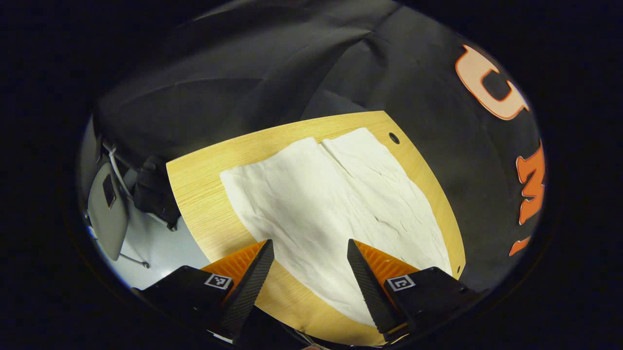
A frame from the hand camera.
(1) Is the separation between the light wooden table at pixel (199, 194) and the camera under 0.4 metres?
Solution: yep
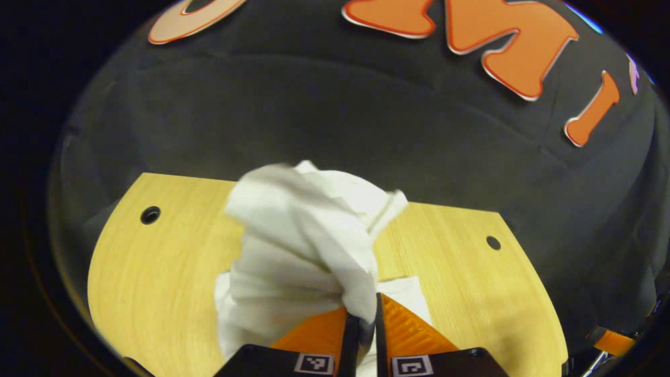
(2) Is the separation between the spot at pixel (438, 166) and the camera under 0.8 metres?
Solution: yep
